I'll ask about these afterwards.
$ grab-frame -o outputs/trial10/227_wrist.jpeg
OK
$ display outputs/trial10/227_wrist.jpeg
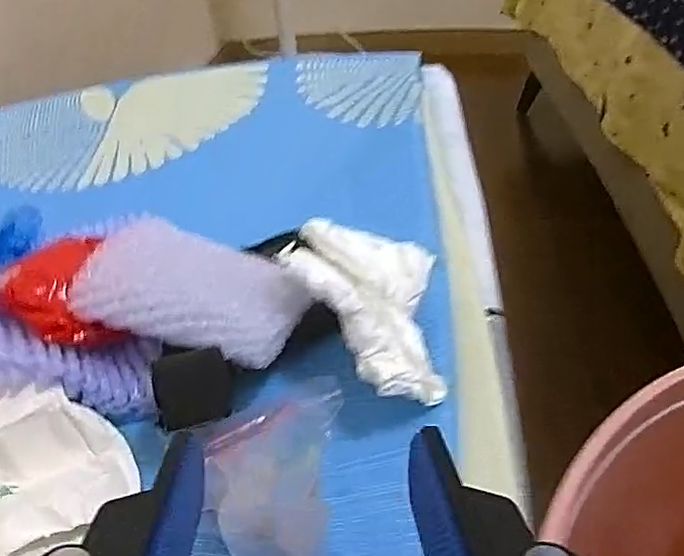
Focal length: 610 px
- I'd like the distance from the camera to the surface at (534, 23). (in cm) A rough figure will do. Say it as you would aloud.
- ninety-seven centimetres
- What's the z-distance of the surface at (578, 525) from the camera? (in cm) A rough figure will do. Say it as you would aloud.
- twenty centimetres
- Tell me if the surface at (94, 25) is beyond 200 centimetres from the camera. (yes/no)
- no
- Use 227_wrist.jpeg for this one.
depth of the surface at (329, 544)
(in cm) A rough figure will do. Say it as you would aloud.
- eighteen centimetres
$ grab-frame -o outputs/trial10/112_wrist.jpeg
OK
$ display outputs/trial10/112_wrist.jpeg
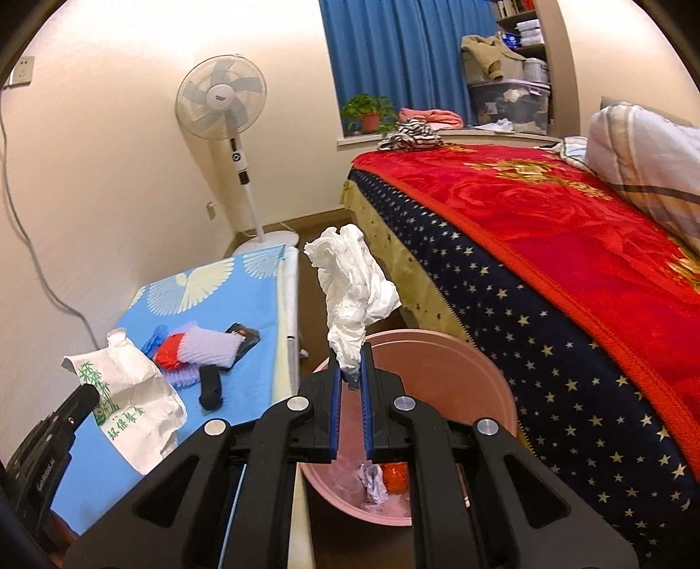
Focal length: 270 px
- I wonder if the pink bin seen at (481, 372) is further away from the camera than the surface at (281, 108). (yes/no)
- no
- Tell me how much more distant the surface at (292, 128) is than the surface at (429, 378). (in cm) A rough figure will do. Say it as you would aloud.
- ninety-five centimetres
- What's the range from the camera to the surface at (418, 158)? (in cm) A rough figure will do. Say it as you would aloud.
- seventy-one centimetres
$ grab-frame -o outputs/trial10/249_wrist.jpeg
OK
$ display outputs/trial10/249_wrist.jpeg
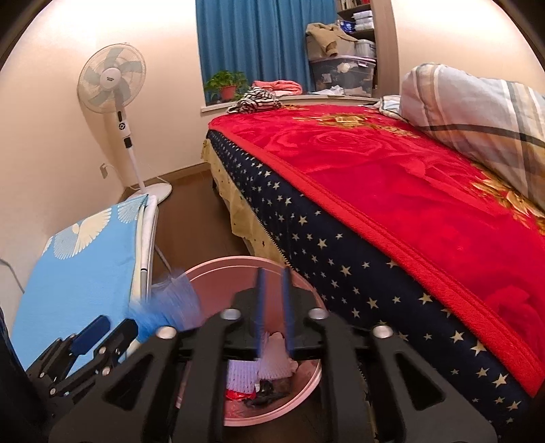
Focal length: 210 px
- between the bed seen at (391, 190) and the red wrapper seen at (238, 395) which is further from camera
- the red wrapper
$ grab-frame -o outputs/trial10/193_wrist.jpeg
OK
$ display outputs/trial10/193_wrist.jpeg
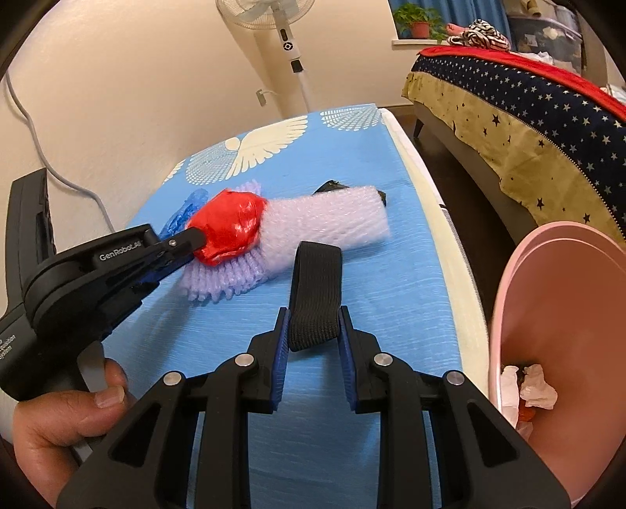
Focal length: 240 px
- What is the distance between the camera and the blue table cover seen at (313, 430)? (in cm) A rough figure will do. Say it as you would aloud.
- ten centimetres
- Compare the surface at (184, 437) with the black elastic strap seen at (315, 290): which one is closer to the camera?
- the surface at (184, 437)
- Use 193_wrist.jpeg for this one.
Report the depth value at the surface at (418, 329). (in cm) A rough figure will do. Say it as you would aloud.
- eleven centimetres
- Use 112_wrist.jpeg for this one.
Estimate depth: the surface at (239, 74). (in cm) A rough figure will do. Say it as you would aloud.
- eighty-six centimetres
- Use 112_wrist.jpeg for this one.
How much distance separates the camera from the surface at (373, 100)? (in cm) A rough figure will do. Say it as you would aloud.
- one hundred forty-eight centimetres
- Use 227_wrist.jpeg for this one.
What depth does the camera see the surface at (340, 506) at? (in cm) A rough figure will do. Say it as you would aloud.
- nineteen centimetres
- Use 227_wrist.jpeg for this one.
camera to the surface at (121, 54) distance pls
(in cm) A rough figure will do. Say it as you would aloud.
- ninety-four centimetres
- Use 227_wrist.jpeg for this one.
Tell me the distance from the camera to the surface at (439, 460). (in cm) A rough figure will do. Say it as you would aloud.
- ten centimetres
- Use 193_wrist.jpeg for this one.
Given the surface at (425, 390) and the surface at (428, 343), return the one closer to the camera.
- the surface at (425, 390)
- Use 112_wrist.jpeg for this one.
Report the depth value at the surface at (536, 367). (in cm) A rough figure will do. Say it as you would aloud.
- twenty centimetres
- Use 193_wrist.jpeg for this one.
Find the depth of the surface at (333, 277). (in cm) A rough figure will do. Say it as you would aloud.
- fourteen centimetres
